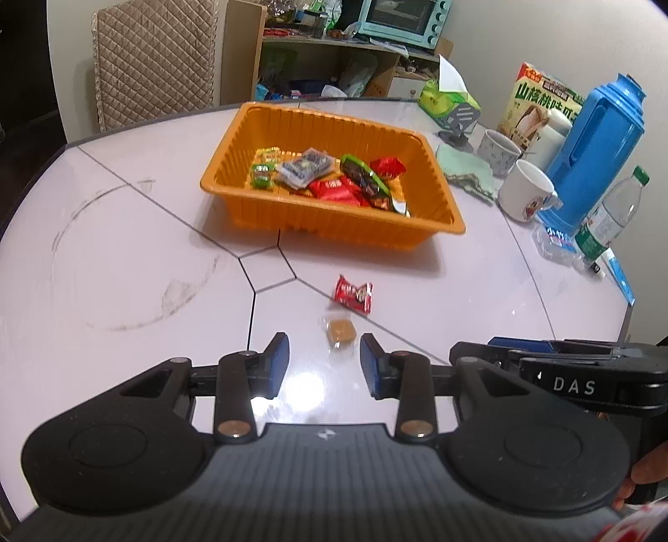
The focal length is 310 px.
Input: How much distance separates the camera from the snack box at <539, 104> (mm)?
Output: about 524 mm
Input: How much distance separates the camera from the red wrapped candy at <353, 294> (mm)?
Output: about 290 mm
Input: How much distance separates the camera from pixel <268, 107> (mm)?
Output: about 398 mm
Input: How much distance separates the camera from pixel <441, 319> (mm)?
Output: about 316 mm
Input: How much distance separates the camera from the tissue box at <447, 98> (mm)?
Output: about 613 mm
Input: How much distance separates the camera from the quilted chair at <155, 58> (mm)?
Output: about 750 mm
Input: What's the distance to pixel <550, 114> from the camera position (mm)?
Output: about 471 mm
